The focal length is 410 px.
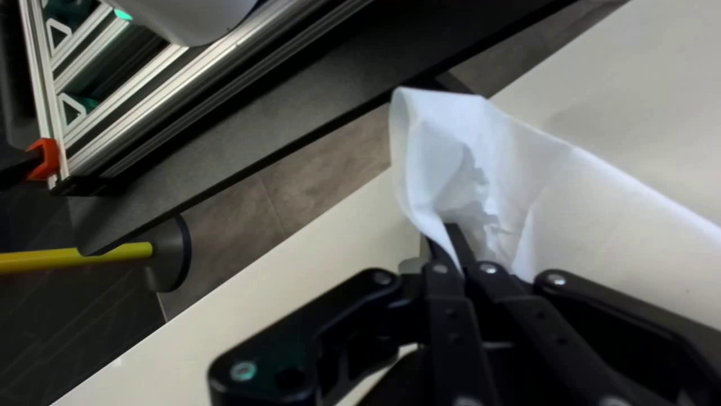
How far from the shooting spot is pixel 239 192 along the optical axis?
1.553 meters

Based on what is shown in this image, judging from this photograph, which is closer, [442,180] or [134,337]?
[442,180]

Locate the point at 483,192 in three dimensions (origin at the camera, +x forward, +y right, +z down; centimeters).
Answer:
(16.0, 4.7, -0.5)

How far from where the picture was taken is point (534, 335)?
90mm

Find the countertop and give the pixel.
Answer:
(270, 316)

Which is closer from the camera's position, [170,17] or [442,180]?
[442,180]

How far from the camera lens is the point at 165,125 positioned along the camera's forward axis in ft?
1.061

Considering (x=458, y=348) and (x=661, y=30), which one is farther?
(x=661, y=30)

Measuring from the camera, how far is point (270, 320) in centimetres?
23.6

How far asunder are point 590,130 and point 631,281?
0.187ft

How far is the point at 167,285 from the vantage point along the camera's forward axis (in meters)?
1.760

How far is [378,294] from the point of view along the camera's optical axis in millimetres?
112

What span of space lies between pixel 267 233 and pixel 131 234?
3.609 feet

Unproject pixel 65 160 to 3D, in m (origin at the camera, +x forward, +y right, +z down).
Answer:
(0.357, -0.257, -0.038)

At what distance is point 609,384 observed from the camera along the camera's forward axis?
7.3cm

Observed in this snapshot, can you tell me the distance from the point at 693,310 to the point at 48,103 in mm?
484

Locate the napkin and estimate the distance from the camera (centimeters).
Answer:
(507,141), 16.4 centimeters

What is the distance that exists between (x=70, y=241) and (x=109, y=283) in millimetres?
431

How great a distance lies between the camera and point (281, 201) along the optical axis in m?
1.440
